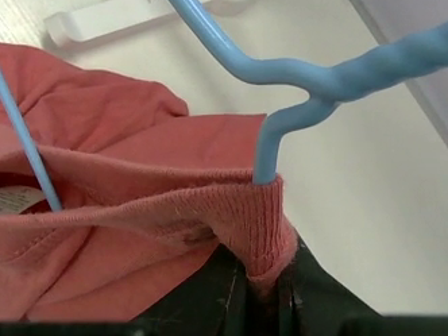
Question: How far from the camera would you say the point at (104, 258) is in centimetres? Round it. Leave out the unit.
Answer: 16

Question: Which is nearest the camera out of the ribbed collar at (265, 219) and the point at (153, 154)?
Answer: ribbed collar at (265, 219)

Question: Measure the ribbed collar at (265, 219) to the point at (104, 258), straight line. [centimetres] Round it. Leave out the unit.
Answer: 7

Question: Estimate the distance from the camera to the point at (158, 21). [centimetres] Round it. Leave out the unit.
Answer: 50

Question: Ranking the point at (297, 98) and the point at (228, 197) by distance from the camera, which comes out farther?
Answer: point at (297, 98)

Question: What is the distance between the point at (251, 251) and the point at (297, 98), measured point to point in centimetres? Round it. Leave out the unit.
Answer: 47

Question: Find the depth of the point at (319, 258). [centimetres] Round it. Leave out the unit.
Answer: 53

